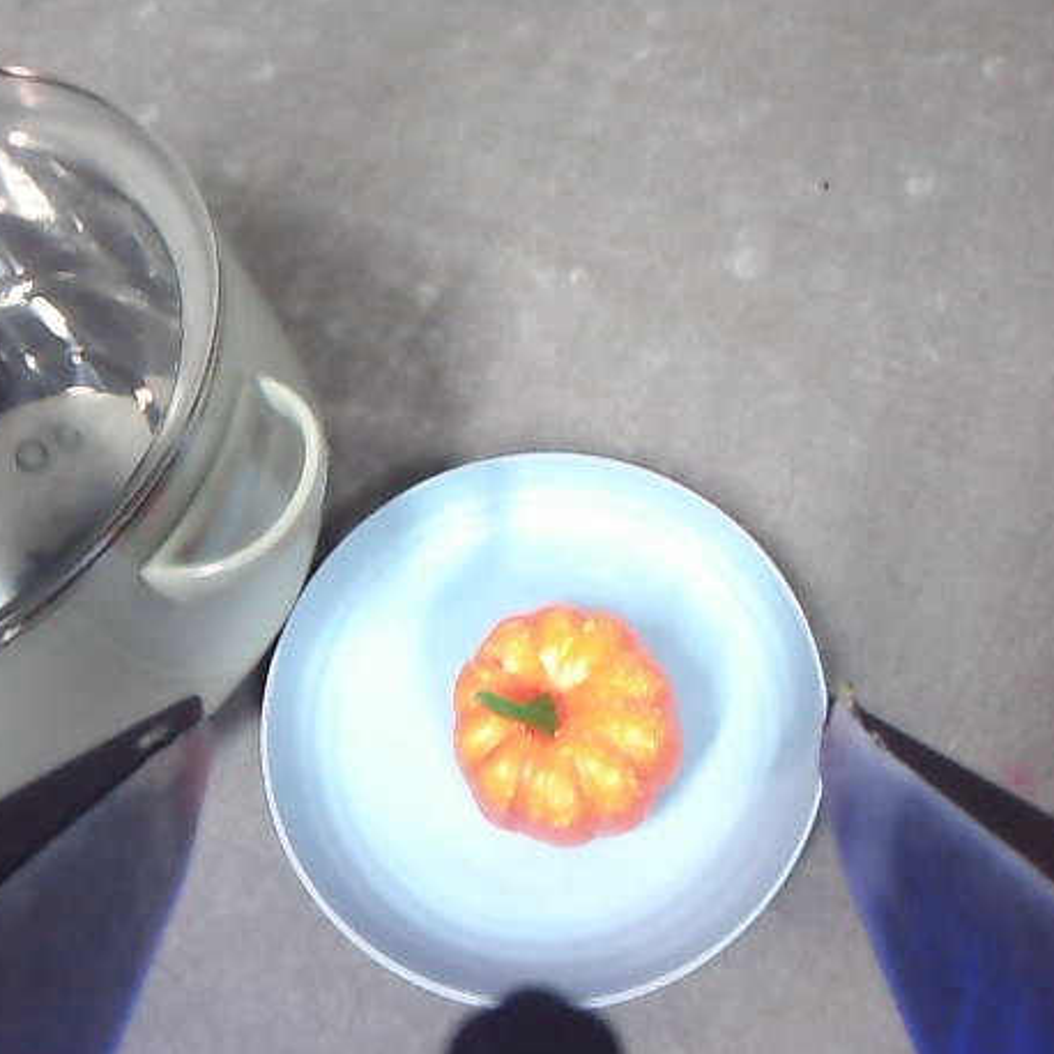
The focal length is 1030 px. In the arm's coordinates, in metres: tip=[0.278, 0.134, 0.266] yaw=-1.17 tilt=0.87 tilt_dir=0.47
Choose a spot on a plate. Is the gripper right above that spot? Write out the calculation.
Plate: at (477, 907)
Going straight down, the gripper lands at: (561, 948)
Gap right in the picture ~ -0.029 m
Gap up in the picture ~ 0.013 m
Picture right, in the arm's axes = (cos(yaw), sin(yaw)) = (cos(-1.17), sin(-1.17)) = (0.390, -0.921)
Picture up, in the arm's axes = (-sin(yaw), cos(yaw)) = (0.921, 0.390)
Move = gap right * picture right + gap up * picture up = -0.029 * (0.390, -0.921) + 0.013 * (0.921, 0.390) = (0.001, 0.032) m
Target = tip + move = (0.278, 0.134) + (0.001, 0.032) = (0.279, 0.166) m
Distance to move = sqrt(0.001**2 + 0.032**2) = 0.032 m
Lined up (within 0.02 m)? 0.032 >= 0.02, so no
